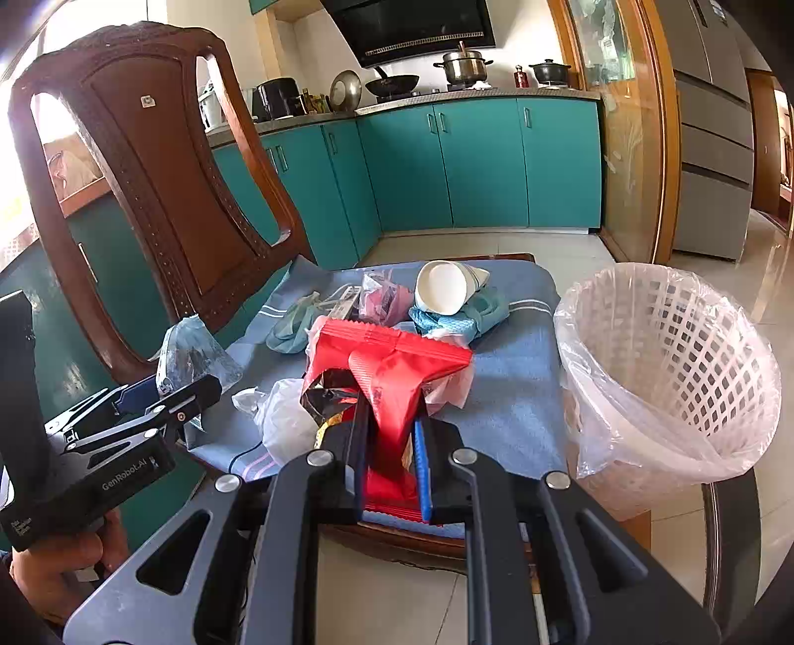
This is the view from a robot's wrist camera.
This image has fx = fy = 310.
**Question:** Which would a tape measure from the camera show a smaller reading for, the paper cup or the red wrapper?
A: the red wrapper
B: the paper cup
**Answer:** A: the red wrapper

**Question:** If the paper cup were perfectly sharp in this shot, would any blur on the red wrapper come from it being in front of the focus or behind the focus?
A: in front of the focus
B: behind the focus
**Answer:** A: in front of the focus

